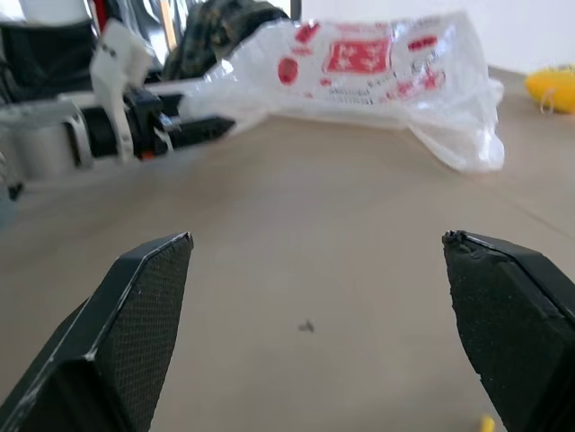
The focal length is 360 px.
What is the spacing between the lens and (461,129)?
12.23 inches

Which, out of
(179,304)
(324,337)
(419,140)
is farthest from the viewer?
(419,140)

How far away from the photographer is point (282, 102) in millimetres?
427

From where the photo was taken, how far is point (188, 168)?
324 millimetres

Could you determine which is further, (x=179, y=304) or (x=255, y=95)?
(x=255, y=95)

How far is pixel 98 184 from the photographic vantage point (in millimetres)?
304

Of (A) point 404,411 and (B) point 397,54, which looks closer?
(A) point 404,411

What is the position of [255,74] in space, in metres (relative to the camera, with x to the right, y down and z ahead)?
(-0.034, -0.178, 0.448)

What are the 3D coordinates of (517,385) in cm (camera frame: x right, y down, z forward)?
(4.5, 3.3, 6.7)

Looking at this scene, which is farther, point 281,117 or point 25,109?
point 281,117

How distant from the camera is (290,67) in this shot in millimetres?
438

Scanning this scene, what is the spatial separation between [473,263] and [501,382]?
26mm

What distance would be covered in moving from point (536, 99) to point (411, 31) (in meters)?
0.194

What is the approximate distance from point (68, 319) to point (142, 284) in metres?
0.013

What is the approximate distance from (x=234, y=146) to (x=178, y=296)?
0.944 ft

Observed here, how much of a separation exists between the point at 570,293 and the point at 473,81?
1.156ft

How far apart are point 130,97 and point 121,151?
44 mm

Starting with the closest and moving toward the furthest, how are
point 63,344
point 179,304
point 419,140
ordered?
point 63,344, point 179,304, point 419,140

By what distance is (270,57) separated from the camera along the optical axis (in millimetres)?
449

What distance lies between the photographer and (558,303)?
0.202 ft

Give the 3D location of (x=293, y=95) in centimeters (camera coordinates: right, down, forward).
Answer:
(1.3, -14.4, 42.7)

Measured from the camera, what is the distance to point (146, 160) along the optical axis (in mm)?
338

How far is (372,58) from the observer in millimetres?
409
